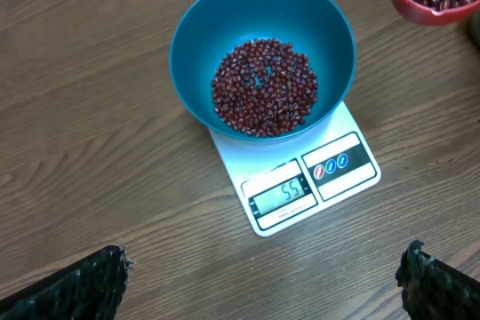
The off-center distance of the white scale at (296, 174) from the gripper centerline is 0.032 m to the right.
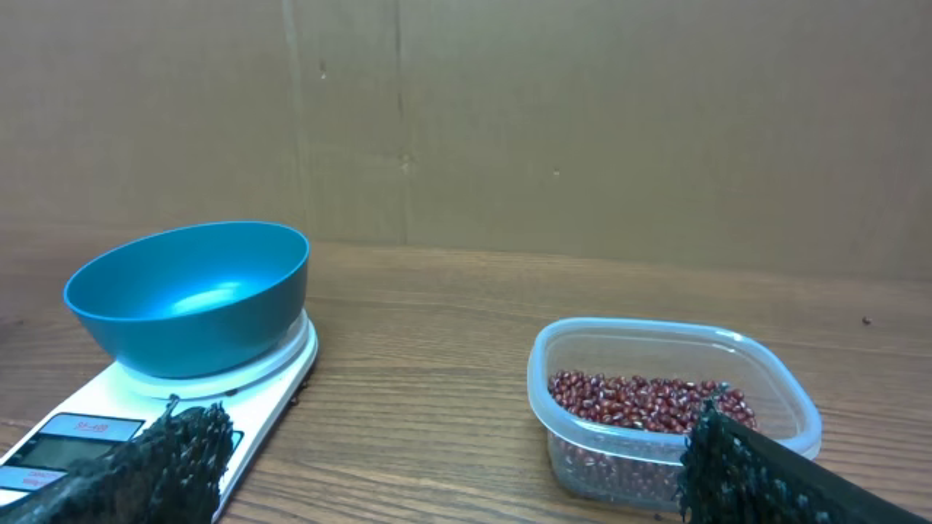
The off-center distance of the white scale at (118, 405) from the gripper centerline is 0.246 m to the left.
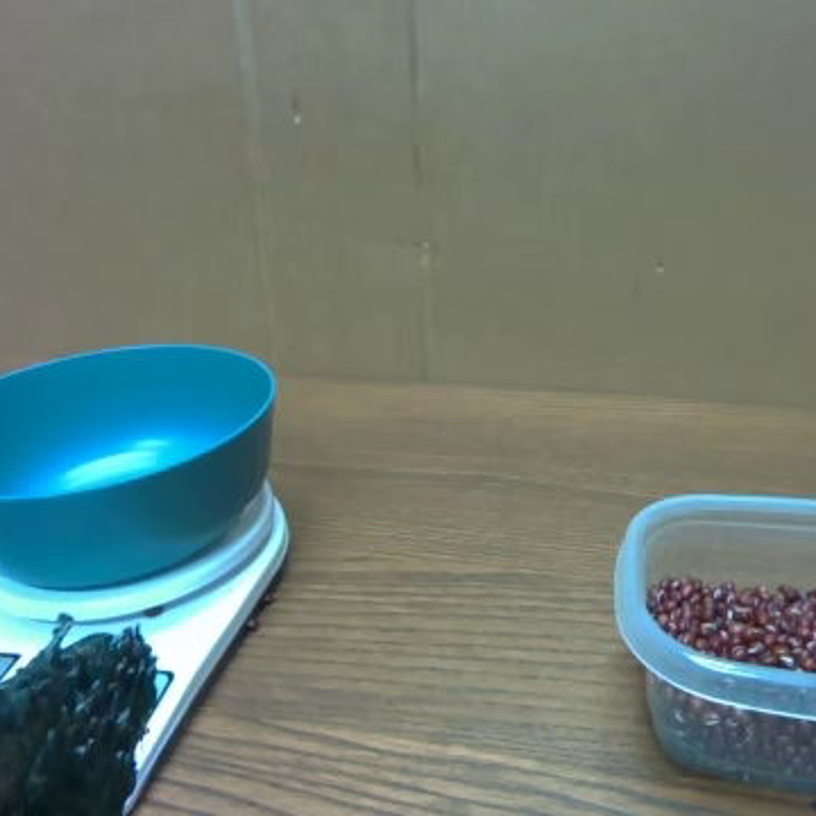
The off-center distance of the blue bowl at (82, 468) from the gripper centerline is 0.248 m to the left.
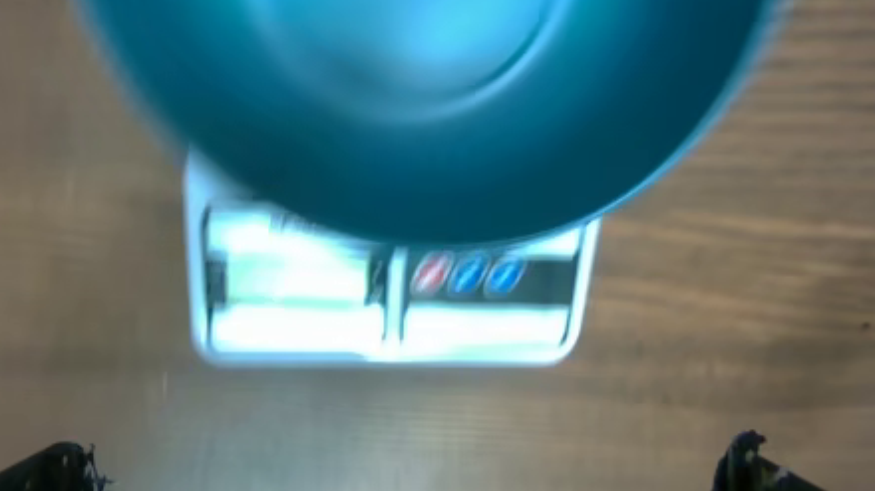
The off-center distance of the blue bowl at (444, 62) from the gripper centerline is 0.010 m to the right.
